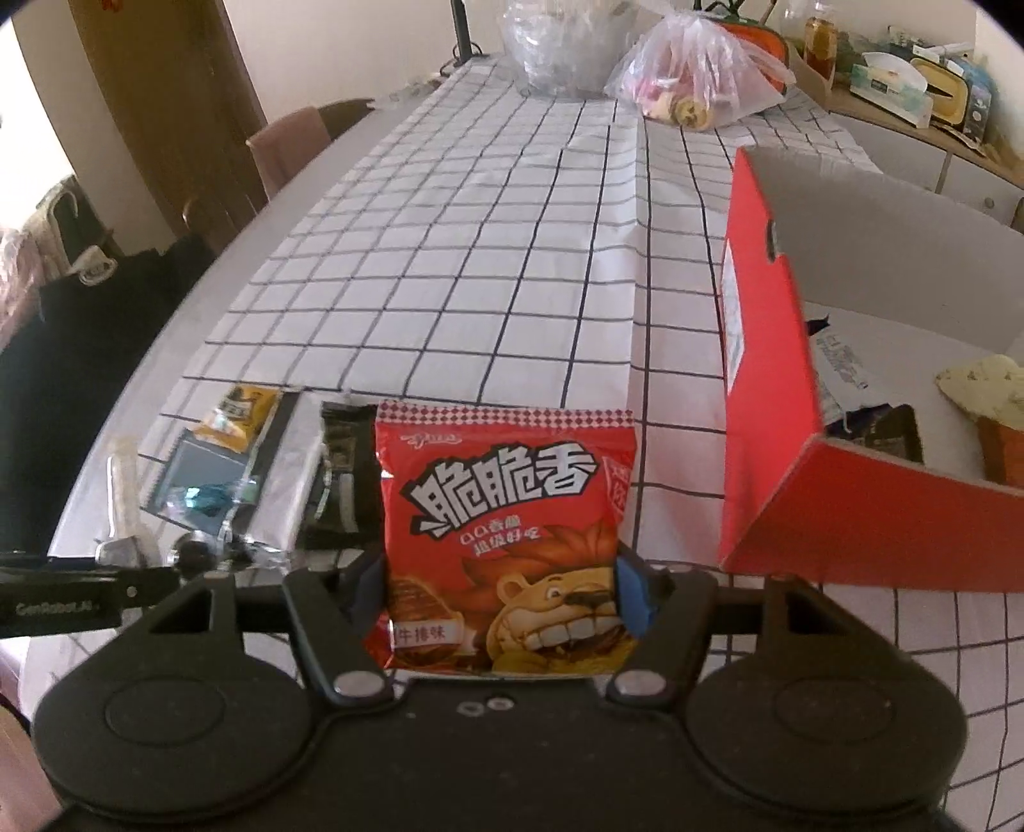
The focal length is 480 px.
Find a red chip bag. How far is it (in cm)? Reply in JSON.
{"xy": [503, 504], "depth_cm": 13.2}
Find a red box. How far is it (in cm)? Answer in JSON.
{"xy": [894, 267], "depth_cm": 22.2}
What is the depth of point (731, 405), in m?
0.225
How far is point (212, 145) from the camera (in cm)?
173.0
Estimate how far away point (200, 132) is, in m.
1.619
